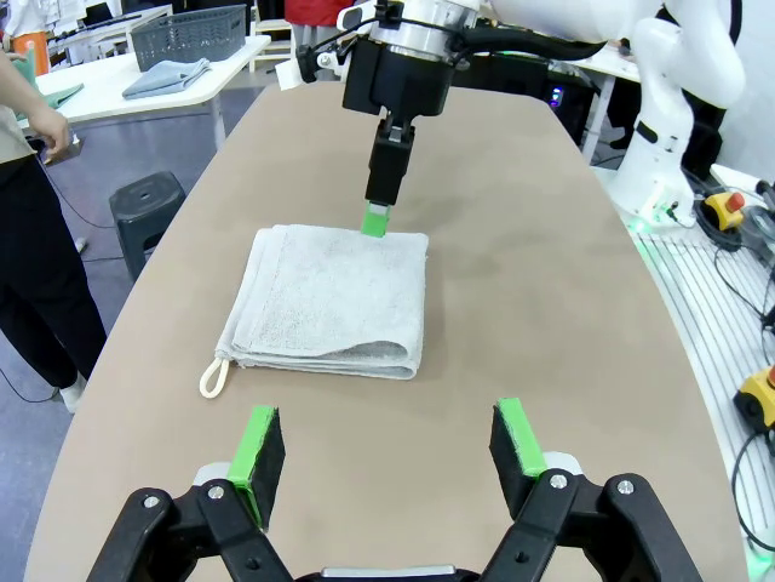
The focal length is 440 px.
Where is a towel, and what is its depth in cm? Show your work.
Location: (329, 302)
Opposite edges: (233, 310), (423, 320)
Span in pixels = √((423 - 233)² + (320 - 310)²) = 190 px
True span ≈ 18.1 cm
Depth = focal length · true span / span in pixels = 440 · 18.1 / 190 = 41.9 cm
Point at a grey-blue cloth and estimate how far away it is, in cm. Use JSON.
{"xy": [167, 78], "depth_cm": 81.1}
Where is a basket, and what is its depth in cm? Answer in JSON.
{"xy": [211, 33], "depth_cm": 95.6}
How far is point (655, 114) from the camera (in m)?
0.659
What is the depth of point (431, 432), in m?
0.333
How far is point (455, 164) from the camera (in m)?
0.616
